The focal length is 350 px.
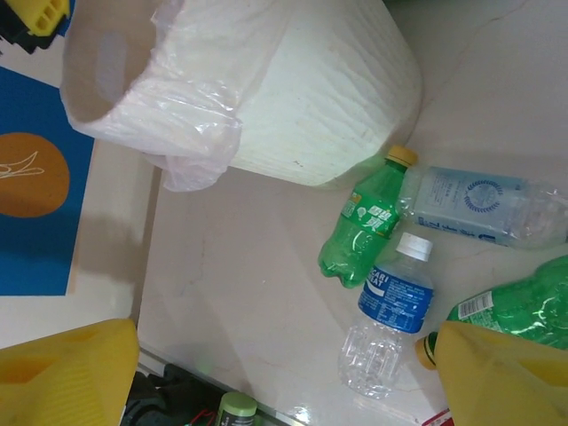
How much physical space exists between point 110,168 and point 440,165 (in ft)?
2.249

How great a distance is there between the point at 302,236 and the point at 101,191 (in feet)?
1.679

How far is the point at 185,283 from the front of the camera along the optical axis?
652mm

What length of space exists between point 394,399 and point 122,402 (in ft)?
1.143

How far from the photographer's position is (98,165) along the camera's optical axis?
75.5cm

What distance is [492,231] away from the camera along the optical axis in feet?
0.932

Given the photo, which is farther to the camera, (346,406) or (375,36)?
(346,406)

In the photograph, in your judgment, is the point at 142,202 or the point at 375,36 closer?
the point at 375,36

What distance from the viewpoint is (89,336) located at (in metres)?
0.079

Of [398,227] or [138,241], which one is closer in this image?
[398,227]

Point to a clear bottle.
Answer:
(480, 204)

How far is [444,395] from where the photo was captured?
13.07 inches

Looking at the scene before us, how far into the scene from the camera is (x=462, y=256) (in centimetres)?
34.3

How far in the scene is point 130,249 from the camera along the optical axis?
31.83 inches

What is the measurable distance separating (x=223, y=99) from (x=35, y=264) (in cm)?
64.9

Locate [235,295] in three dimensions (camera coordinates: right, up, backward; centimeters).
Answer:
(-7.4, -13.2, -55.3)

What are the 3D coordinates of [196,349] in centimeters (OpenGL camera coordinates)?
(-14.7, -23.4, -59.6)

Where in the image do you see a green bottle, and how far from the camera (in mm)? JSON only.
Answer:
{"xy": [364, 216], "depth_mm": 358}

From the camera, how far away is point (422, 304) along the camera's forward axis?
1.052 ft

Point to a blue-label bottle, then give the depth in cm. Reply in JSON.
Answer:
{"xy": [390, 306], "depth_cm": 32.1}
